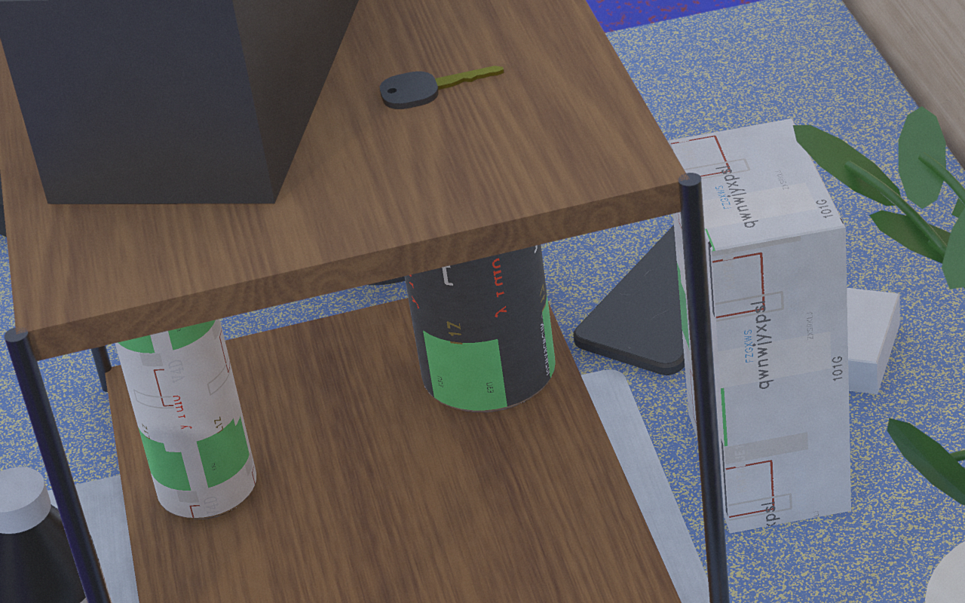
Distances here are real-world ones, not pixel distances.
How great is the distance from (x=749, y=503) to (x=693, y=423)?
8.6 cm

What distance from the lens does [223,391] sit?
1.09 m

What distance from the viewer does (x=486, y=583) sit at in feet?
3.51

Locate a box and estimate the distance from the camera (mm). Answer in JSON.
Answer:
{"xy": [772, 325], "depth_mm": 1021}

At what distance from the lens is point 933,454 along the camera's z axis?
0.82m

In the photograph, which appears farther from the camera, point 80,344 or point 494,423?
point 494,423

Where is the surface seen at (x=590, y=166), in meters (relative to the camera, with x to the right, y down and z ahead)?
(0.041, -0.052, 0.830)

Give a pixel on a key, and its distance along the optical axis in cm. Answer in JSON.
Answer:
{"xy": [425, 86], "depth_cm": 88.6}

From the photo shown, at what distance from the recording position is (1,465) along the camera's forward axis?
1208 millimetres

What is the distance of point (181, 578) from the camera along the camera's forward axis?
109.7 centimetres

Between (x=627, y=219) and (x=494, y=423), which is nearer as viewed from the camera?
(x=627, y=219)

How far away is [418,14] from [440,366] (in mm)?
271

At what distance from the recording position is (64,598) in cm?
98.3

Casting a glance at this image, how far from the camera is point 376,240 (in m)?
0.81

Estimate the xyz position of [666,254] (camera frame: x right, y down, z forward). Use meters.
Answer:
(0.108, -0.028, 1.279)

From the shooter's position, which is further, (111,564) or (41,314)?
(111,564)

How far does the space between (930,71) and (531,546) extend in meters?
0.47

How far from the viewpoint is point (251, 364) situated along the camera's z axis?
48.50 inches

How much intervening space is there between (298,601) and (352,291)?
274 millimetres
